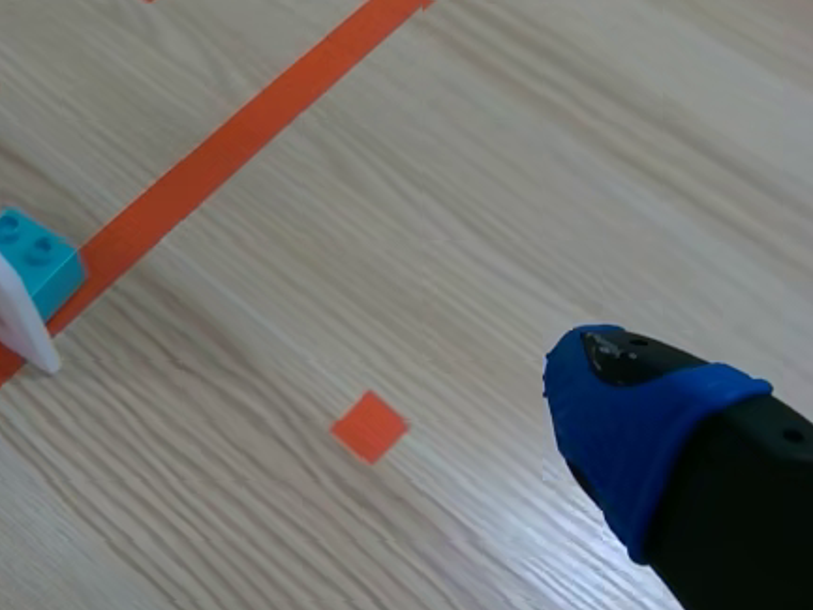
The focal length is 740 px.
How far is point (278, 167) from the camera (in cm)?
29.0
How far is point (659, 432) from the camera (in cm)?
8.7
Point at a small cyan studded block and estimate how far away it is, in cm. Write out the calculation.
Position in the image: (49, 265)
Edges: (7, 208), (67, 297)
Apparent span = sqrt((67 - 7)^2 + (297 - 208)^2) = 107 px
Real span ≈ 3.6 cm
Distance = focal length * real span / apparent span = 740 * 3.6 / 107 = 24.9 cm
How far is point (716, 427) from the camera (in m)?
0.08
